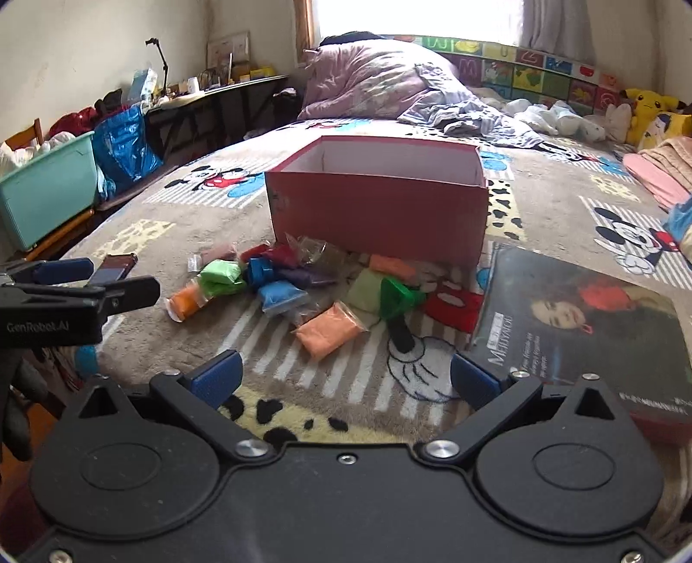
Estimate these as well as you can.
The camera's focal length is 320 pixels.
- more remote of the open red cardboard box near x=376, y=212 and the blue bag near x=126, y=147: The blue bag
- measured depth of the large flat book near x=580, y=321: 0.258 metres
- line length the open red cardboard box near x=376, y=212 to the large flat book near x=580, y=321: 0.257 metres
